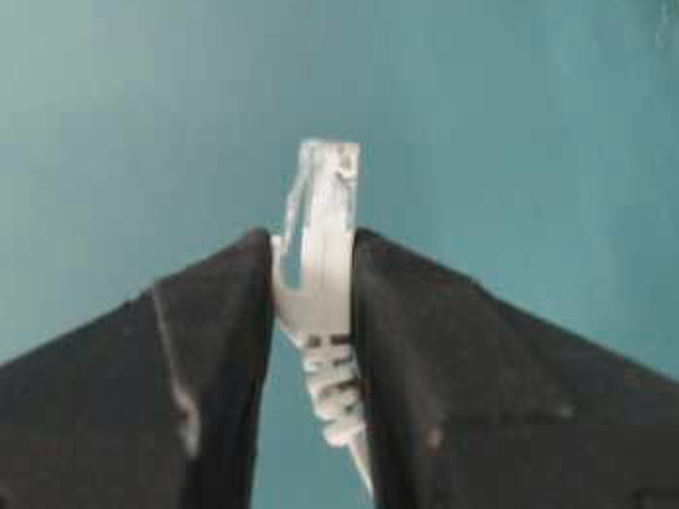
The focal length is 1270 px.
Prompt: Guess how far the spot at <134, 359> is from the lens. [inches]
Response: 3.8 in.

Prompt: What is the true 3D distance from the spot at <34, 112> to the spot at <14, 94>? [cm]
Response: 0.5 cm.

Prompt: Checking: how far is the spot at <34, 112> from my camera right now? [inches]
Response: 9.6 in.

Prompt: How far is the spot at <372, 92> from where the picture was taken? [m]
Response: 0.229 m.

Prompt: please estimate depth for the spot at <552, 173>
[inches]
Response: 8.7 in.

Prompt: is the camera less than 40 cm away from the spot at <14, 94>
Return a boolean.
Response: True

